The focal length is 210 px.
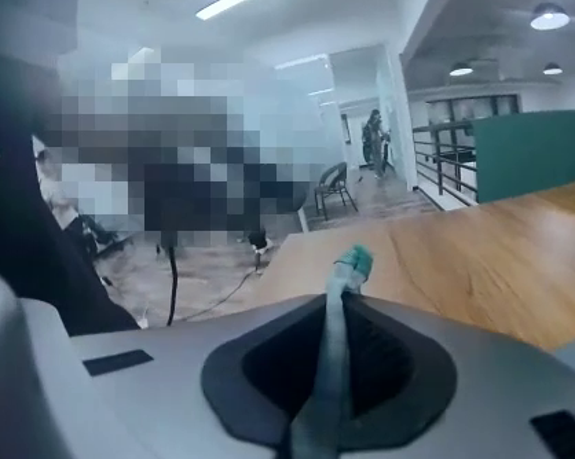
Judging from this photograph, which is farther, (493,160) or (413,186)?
(413,186)

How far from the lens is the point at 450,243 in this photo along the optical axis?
1.040 ft

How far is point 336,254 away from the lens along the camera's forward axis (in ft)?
1.396

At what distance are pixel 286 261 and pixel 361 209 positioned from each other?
8.004 ft

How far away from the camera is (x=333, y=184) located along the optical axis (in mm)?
2413

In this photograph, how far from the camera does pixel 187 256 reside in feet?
8.711

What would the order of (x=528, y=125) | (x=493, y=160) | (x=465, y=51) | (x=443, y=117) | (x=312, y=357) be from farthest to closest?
(x=443, y=117), (x=465, y=51), (x=493, y=160), (x=528, y=125), (x=312, y=357)

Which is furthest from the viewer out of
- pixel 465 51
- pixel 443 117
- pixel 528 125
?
pixel 443 117

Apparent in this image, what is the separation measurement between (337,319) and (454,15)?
4.382m

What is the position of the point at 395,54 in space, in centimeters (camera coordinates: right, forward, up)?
(140.9, 198.8, 243.5)

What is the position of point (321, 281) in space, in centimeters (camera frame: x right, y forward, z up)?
(5.6, 36.2, -9.1)

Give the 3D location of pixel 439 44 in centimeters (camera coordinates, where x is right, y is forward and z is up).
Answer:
(273.2, 225.8, 346.2)

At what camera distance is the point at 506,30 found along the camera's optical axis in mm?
1295

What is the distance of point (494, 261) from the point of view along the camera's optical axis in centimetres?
23.0

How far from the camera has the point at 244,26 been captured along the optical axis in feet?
7.154

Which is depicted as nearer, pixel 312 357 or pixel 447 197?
pixel 312 357

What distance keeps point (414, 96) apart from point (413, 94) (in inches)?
2.83

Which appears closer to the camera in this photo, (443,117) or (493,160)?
(493,160)

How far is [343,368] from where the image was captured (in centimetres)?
9.3

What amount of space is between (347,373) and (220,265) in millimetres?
2248

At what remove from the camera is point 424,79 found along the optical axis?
9.906ft

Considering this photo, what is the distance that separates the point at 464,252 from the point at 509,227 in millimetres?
138

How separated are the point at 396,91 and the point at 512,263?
3125 millimetres
